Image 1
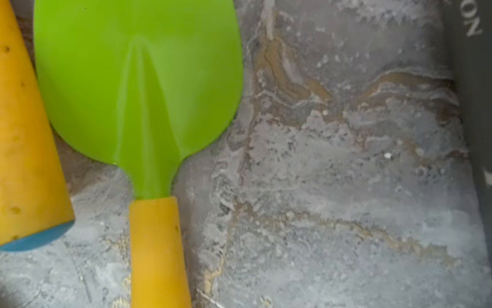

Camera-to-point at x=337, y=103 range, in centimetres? 14.9 centimetres
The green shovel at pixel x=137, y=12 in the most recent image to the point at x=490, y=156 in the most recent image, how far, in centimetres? 11.5 centimetres
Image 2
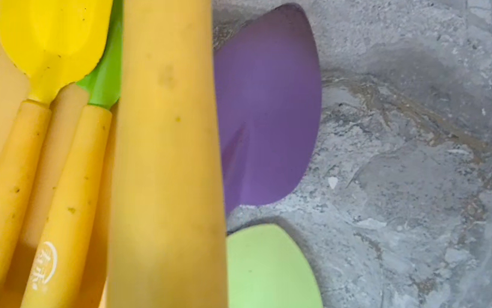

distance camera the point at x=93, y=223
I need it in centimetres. 19.5 centimetres
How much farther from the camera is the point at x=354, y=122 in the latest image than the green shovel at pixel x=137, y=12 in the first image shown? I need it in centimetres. 11.0 centimetres
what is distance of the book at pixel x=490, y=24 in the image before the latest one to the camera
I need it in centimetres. 11.8 centimetres
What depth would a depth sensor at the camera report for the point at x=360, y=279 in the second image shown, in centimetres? 23.5 centimetres
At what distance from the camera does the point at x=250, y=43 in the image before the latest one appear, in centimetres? 14.5 centimetres
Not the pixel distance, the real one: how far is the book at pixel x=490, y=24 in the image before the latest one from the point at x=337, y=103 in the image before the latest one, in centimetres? 4.7 centimetres
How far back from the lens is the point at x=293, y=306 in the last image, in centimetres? 22.3 centimetres
